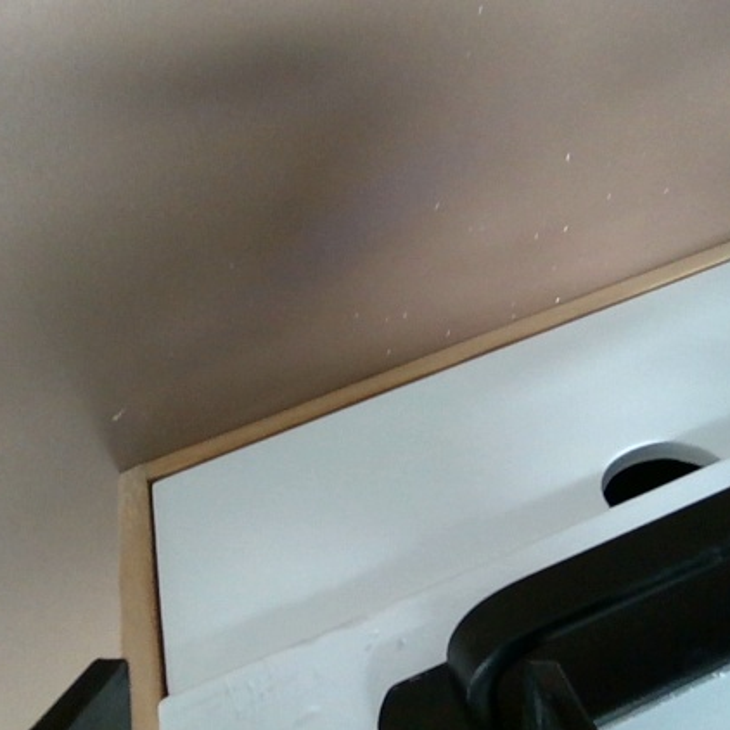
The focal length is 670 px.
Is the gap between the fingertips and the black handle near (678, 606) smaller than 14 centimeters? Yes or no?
Yes.
